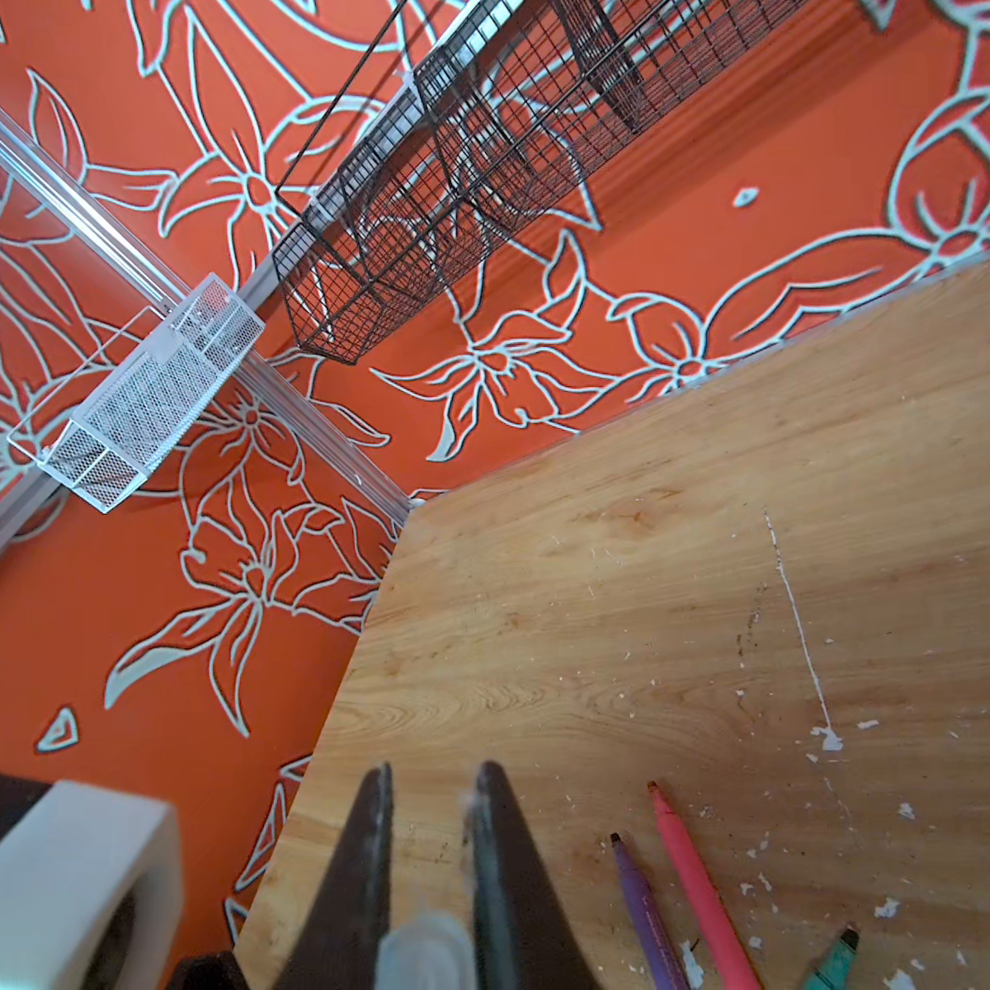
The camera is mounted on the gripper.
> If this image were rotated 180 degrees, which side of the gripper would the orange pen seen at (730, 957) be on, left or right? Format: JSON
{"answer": "left"}
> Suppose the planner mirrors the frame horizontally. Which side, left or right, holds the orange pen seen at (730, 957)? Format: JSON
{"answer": "left"}
